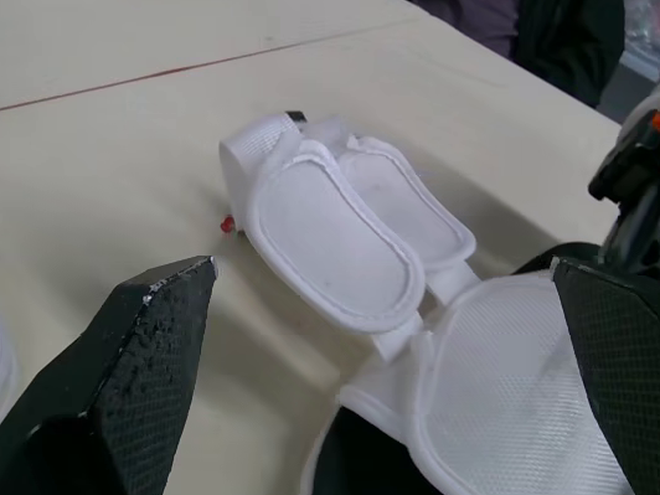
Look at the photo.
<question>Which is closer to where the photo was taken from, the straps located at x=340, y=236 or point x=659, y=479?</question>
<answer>That would be point x=659, y=479.</answer>
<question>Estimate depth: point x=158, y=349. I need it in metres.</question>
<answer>Roughly 0.073 metres.</answer>
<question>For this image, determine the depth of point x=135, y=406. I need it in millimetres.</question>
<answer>About 66 millimetres from the camera.</answer>
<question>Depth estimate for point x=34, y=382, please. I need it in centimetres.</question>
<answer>I'd estimate 6.1 centimetres.</answer>
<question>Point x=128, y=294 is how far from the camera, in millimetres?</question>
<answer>Somewhere near 74 millimetres.</answer>
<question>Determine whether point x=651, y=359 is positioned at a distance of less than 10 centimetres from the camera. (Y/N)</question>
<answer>Y.</answer>
